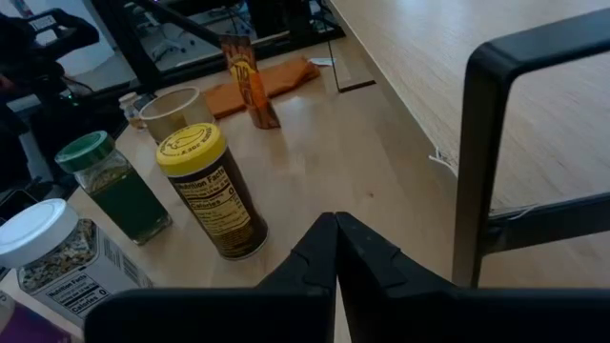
If you faced the camera, which of your ears, left or right, would be farther from the yellow-lidded jar at column 195, row 161? Format: JSON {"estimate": "left"}
Placing cropped thumbnails of the green-lidded jar at column 90, row 158 and the yellow-lidded jar at column 195, row 161 side by side in their original left-to-right order, which would be at the left end, the green-lidded jar at column 90, row 158 or the yellow-lidded jar at column 195, row 161? Format: JSON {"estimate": "the green-lidded jar"}
